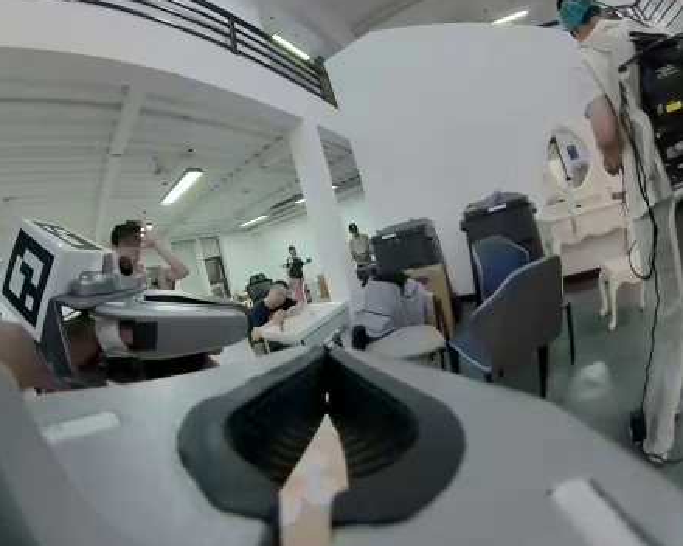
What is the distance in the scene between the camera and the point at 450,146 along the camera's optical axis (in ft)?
8.04

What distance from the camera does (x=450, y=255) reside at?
283.8cm

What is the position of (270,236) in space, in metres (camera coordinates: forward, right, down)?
(6.438, -2.001, -1.012)

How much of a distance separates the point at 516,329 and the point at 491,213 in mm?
1255

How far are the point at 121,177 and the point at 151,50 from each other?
88.31 inches

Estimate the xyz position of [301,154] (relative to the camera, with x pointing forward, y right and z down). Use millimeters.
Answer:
(2238, -406, -1235)

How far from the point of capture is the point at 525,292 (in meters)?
0.75

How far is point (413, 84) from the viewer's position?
2402mm

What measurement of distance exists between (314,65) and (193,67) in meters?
2.57

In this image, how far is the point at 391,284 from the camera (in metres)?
1.63

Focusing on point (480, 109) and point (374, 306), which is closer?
point (374, 306)

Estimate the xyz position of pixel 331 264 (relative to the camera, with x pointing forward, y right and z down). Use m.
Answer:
(2.348, -0.099, -0.083)

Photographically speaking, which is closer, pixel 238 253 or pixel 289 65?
pixel 289 65

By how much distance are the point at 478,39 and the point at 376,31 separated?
145.2cm

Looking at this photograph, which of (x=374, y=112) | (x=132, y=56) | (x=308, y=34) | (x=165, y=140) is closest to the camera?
(x=132, y=56)

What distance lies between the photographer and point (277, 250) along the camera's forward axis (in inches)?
254.84

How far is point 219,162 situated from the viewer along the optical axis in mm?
3026

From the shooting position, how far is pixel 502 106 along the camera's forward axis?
204.7 centimetres

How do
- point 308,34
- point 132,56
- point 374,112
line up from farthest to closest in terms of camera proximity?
point 308,34 → point 374,112 → point 132,56

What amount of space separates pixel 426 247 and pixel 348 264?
0.77m

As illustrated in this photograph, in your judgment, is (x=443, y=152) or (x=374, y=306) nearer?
(x=374, y=306)

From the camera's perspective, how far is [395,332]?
5.008 ft

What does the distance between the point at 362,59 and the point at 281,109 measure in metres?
1.85
